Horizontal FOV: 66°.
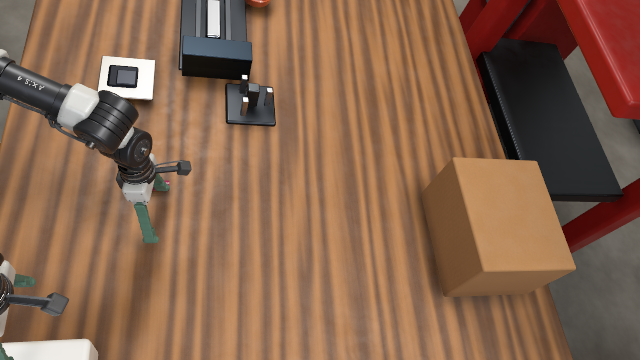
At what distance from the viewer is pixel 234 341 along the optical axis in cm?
107.9

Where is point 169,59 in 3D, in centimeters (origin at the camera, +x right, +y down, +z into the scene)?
(-43.2, -34.6, 141.6)

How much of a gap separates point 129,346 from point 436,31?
1411 mm

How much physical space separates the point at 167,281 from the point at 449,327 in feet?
2.249

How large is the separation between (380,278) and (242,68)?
27.27 inches

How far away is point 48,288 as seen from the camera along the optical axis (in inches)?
40.96

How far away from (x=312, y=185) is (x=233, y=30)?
1.874 feet

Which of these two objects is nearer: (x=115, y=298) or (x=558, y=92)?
(x=115, y=298)

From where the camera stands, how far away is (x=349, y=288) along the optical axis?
1.205 meters

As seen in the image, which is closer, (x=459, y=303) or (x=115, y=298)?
(x=115, y=298)

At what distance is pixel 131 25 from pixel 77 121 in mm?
739

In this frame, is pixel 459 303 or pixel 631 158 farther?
pixel 631 158

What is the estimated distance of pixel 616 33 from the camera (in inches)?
54.04

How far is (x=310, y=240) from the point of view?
4.078 ft

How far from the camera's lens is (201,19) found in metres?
1.511

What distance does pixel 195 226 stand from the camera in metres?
1.187

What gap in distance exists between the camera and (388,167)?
1416 mm

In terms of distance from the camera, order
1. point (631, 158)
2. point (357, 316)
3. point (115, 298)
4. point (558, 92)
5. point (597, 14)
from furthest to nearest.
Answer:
point (631, 158)
point (558, 92)
point (597, 14)
point (357, 316)
point (115, 298)

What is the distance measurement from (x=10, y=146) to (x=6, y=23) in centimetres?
155.8

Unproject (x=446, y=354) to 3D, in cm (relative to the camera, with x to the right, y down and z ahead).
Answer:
(30.3, 41.8, 118.2)

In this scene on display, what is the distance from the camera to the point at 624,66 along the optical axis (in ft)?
4.279

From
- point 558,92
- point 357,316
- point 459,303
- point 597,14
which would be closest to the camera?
point 357,316

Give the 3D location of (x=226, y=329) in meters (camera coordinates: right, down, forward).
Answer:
(-0.206, 0.330, 1.087)
